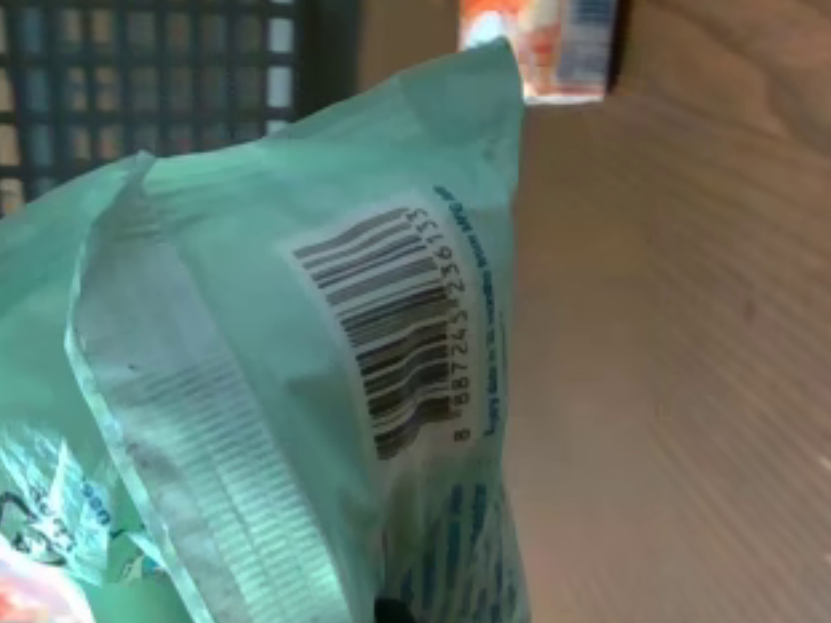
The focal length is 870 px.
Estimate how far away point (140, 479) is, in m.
0.077
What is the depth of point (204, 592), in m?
0.077
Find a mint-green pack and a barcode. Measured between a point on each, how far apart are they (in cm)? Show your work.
Mint-green pack: at (177, 381), depth ~ 8.0 cm
Barcode: at (386, 268), depth ~ 9.4 cm
Difference across the image ~ 2.4 cm
Depth difference = 9.4 - 8.0 = 1.4 cm
Straight-line distance = sqrt(difference across the image**2 + depth difference**2) = sqrt(2.4**2 + 1.4**2) = 2.8 cm
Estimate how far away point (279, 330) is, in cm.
8.6
